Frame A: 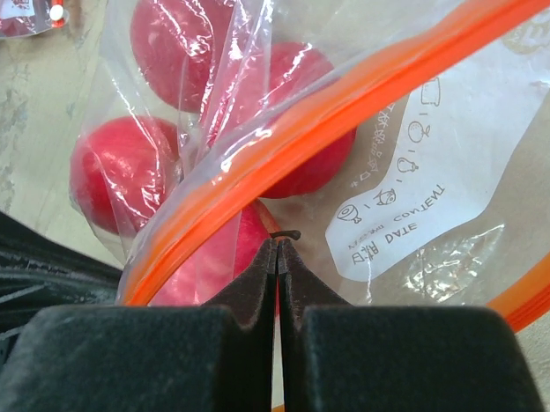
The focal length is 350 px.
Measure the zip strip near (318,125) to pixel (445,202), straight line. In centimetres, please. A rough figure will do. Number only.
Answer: 10
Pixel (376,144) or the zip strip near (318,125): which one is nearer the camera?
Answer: zip strip near (318,125)
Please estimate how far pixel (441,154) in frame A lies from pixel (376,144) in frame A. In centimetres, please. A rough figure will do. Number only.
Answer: 3
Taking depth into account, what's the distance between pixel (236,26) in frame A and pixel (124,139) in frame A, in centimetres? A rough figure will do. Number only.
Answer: 9
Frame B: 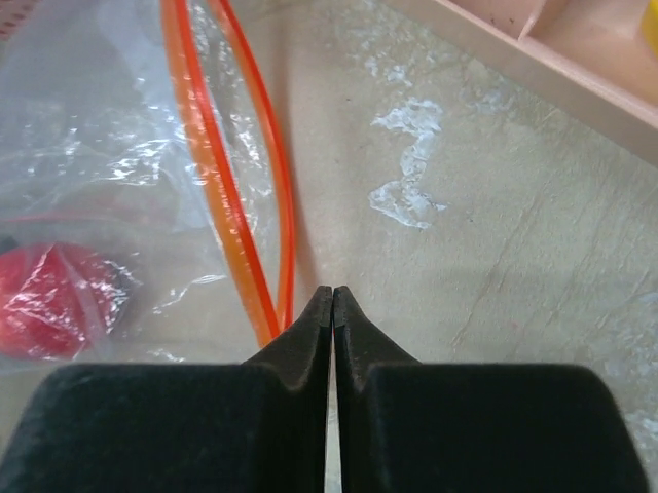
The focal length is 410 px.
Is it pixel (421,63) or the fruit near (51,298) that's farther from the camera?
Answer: fruit near (51,298)
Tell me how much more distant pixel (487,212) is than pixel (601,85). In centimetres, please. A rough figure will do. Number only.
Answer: 6
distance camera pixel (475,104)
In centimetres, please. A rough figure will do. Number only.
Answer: 17
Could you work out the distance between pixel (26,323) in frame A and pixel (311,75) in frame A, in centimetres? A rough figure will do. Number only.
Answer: 18
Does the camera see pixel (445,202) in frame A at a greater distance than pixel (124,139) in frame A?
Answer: No
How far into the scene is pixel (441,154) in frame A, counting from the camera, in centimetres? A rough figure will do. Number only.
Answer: 17
